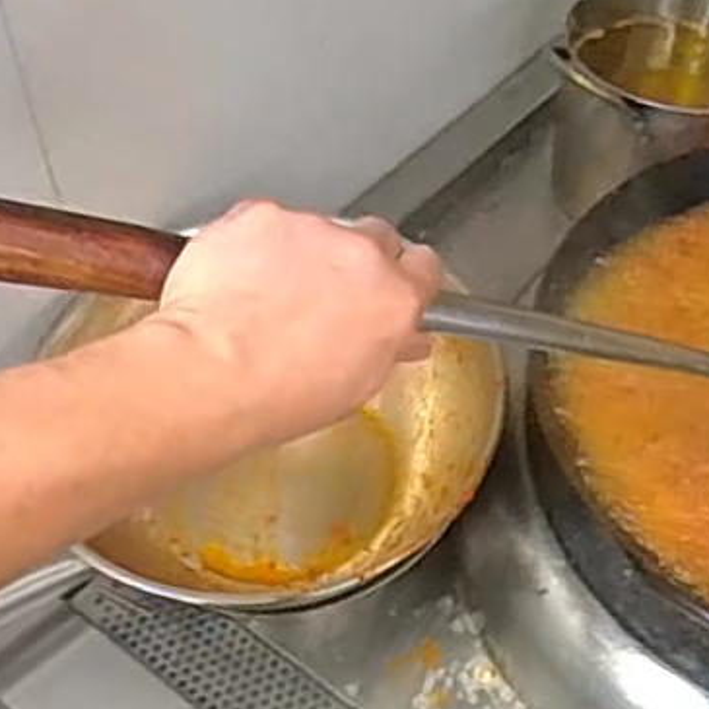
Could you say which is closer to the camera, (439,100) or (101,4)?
(101,4)

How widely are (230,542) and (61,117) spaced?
0.327 metres

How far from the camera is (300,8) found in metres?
0.873

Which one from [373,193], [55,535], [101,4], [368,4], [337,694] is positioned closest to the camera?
[55,535]

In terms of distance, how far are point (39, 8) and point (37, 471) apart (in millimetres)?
432

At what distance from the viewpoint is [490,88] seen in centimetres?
116.8

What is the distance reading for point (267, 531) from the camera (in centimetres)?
86.0

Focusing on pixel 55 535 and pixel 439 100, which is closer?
pixel 55 535

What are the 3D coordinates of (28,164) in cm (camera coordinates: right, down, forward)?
(-21.0, -12.4, 75.3)

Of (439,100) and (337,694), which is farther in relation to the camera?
(439,100)

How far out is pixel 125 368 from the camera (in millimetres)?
392

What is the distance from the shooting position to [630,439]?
702 mm

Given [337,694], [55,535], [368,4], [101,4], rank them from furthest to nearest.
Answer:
[368,4], [337,694], [101,4], [55,535]

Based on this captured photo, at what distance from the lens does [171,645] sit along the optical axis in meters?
0.839

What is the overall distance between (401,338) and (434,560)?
18.87 inches

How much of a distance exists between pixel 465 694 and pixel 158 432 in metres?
0.495

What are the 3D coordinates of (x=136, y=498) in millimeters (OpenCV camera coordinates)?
(-73, 49, 385)

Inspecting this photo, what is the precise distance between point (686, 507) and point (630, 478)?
0.039 m

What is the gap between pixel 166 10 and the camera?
2.521 ft

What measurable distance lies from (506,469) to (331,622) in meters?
0.186

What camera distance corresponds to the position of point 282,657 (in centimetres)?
83.9

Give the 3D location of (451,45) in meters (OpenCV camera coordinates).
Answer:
(0.096, -0.302, 1.085)

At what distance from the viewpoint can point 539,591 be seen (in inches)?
29.71
